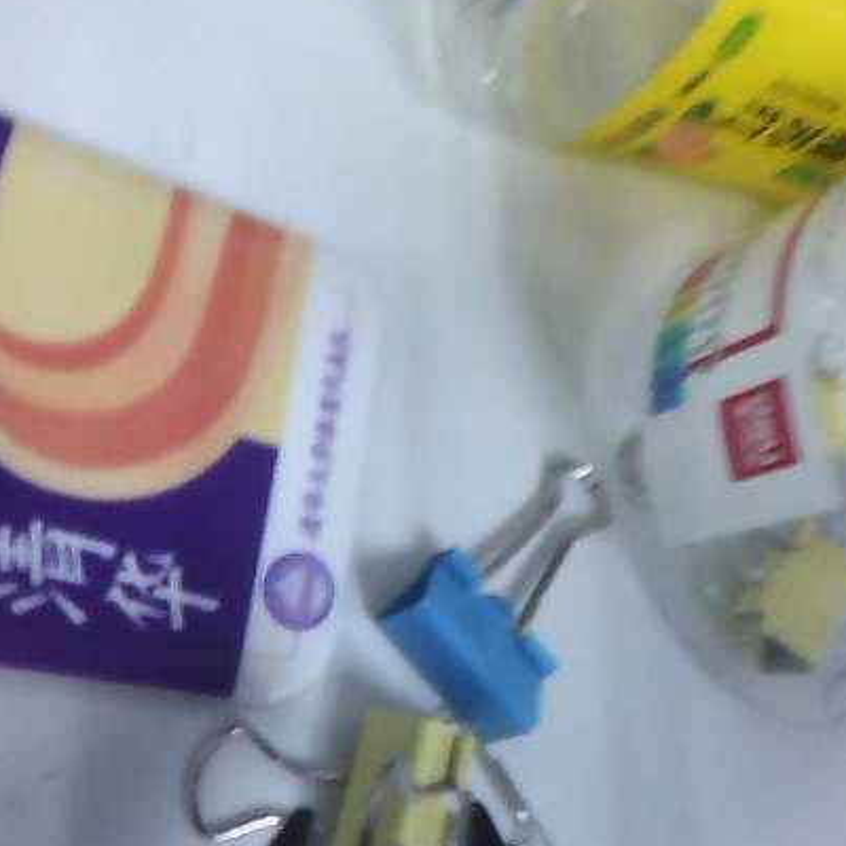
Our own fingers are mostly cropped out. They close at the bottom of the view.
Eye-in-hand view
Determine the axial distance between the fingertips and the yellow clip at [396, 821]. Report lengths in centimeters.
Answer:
The approach-axis offset between the TCP and the yellow clip at [396, 821] is 1.7 cm.
